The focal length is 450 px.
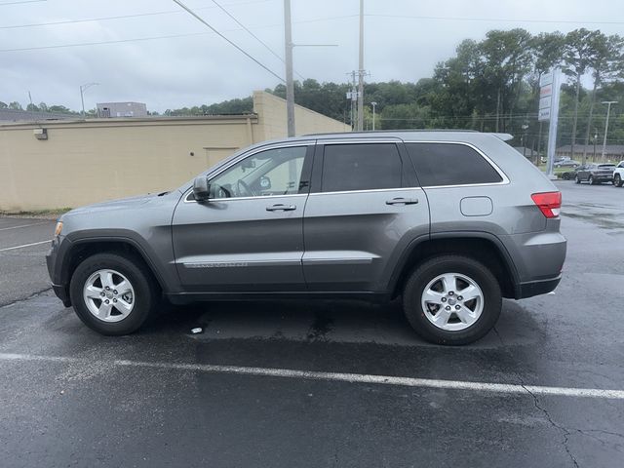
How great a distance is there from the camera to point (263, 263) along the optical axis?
13.1 feet

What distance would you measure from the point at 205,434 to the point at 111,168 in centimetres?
1396

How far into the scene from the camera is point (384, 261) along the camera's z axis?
3.88m

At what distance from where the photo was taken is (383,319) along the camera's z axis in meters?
4.70

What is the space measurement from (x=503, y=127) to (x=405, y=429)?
6955 centimetres

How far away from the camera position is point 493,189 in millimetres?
3811

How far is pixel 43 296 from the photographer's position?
5.79 meters

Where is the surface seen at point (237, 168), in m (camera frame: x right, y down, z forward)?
(-0.70, -0.62, 4.20)

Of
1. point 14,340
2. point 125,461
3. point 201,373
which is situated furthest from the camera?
point 14,340

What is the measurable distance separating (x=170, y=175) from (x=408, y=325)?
1170 cm

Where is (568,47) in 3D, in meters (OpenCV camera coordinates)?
(36.01, -26.17, 62.41)

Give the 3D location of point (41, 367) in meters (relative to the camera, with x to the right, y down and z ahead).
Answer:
(-2.31, 1.14, 3.81)

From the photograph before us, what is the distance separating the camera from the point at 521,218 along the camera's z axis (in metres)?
3.76

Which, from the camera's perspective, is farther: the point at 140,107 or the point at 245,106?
the point at 140,107

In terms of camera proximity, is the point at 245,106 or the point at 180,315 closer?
the point at 180,315

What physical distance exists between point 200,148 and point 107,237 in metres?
10.2

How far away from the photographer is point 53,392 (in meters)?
3.40

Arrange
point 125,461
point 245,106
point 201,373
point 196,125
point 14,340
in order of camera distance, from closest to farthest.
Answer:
1. point 125,461
2. point 201,373
3. point 14,340
4. point 196,125
5. point 245,106

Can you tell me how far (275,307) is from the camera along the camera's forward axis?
201 inches

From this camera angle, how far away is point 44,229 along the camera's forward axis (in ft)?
40.1

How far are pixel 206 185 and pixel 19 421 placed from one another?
2199 millimetres

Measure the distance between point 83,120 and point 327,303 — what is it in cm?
1338

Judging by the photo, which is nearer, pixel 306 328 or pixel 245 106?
pixel 306 328
